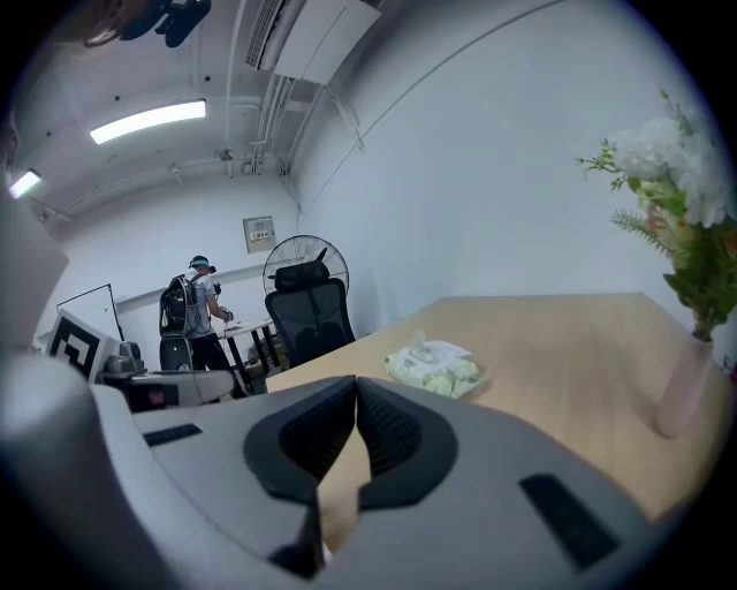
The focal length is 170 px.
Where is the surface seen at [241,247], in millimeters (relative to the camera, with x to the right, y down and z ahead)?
(-1756, -699, 2211)

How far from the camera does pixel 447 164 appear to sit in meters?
0.763

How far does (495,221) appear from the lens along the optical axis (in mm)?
672

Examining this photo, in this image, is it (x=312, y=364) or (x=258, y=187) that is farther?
(x=258, y=187)

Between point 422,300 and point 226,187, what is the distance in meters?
3.131

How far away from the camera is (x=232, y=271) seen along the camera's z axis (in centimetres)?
215.6

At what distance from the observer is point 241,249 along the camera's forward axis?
2.210 meters

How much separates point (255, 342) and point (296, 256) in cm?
134.0

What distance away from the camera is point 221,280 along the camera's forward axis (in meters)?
2.100

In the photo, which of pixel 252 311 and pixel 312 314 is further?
pixel 252 311

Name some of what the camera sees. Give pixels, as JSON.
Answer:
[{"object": "person", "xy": [195, 318]}]

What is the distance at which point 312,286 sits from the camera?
3.665 ft

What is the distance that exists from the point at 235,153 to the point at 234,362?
2996mm

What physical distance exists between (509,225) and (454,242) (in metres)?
0.304

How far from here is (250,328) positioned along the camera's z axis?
149.9cm

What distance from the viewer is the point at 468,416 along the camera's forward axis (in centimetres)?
6.1

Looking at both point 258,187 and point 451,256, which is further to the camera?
point 258,187

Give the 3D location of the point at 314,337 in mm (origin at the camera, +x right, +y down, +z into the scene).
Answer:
(-290, 265, 1055)
